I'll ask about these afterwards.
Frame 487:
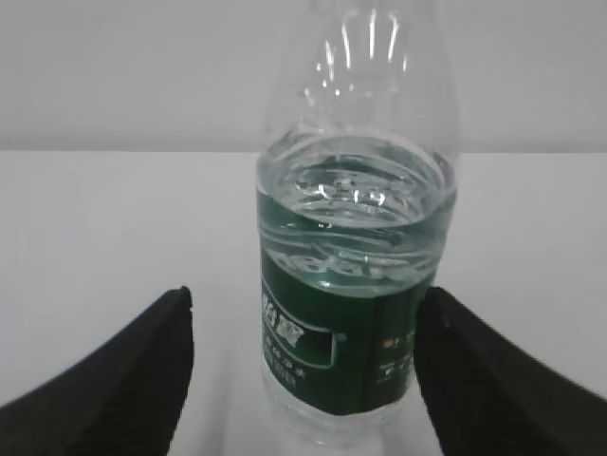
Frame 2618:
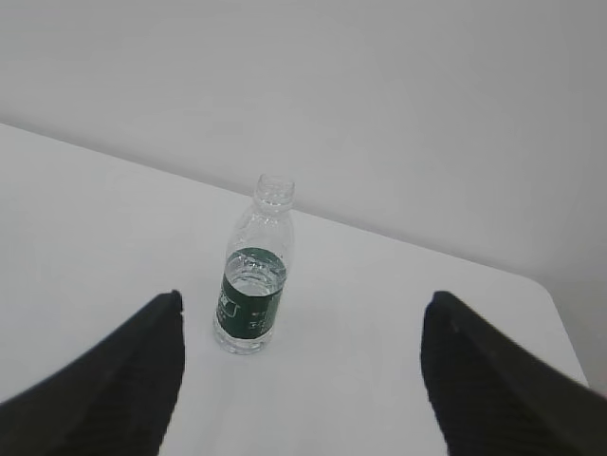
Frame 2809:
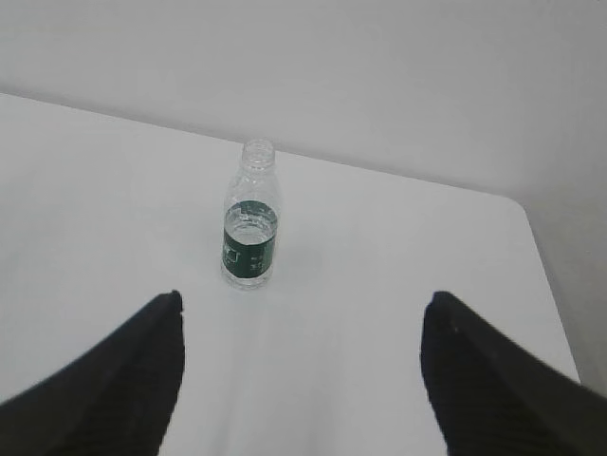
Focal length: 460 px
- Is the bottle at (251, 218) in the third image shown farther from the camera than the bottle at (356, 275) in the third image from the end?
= yes
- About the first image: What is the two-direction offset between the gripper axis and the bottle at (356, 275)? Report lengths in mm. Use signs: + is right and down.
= +15, -4
